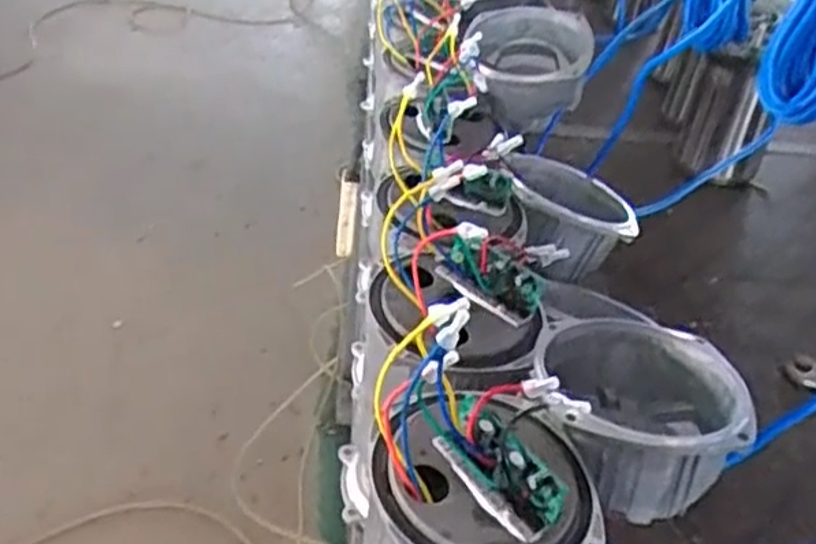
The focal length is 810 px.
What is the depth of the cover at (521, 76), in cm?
87.4
